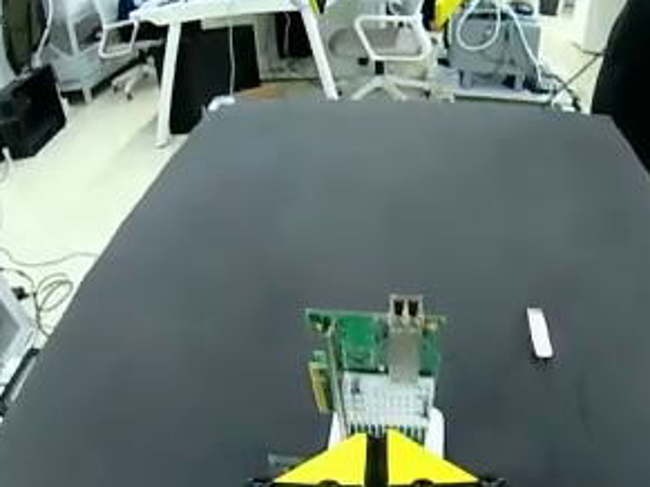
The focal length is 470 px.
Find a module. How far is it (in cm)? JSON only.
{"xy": [378, 358], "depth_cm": 23.0}
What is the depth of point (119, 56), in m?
3.15
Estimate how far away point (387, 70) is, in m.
2.52
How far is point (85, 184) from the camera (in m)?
2.04
